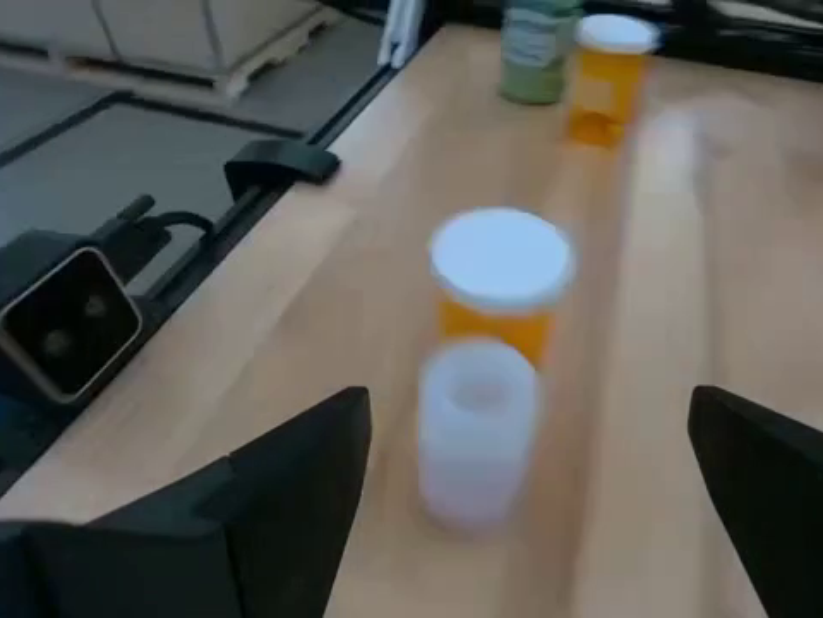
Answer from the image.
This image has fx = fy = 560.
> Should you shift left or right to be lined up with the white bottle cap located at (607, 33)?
right
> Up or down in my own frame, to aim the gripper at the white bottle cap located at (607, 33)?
up
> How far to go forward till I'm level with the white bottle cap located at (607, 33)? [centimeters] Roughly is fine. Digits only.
26
